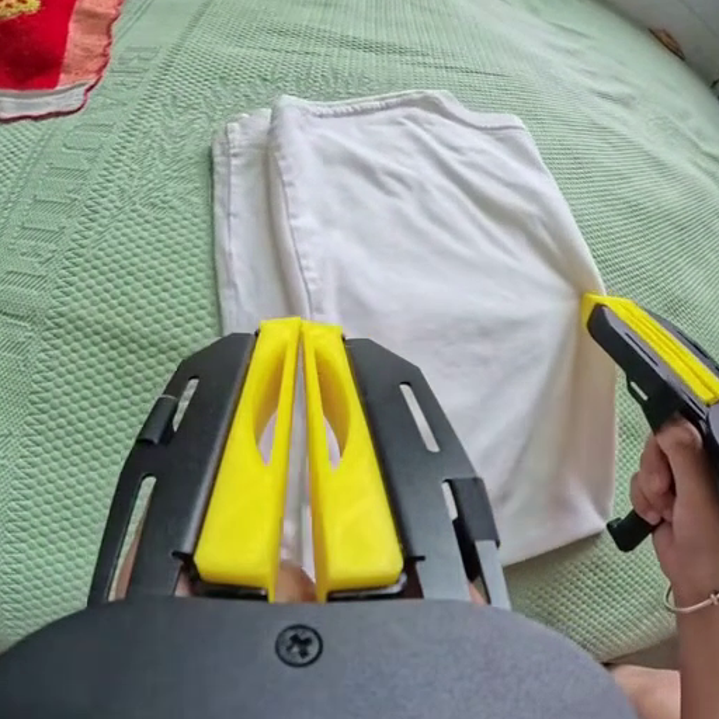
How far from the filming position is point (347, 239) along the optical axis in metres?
0.29

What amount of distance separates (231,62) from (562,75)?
0.49 metres

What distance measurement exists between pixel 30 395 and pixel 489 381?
32.1cm

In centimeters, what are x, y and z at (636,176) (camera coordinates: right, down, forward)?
(38.6, -24.1, 43.5)

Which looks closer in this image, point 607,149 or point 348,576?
point 348,576

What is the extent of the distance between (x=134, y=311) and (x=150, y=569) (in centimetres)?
21.3

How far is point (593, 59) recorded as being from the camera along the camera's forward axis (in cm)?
57.1

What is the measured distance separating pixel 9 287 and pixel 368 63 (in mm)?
394

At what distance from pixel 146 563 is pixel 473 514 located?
6.4 cm

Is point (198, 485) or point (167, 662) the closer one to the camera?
point (167, 662)

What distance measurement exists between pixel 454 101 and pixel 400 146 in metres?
0.10

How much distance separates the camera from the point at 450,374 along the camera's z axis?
0.922ft

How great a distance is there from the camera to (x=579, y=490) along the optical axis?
29.4 cm

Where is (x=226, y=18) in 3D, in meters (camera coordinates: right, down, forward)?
(-0.138, -0.387, 0.330)

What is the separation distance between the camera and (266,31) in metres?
0.34

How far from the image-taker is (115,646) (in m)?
0.04

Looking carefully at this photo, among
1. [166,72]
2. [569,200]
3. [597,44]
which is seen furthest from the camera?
[597,44]

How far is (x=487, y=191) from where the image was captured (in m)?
0.33

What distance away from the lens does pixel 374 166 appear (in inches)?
12.30

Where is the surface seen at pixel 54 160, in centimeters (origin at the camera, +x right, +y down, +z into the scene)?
(-24.3, -16.3, 23.3)

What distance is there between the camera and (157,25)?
303mm

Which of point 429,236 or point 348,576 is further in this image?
point 429,236

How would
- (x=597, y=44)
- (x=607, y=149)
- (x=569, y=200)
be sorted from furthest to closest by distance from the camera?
(x=597, y=44) → (x=607, y=149) → (x=569, y=200)
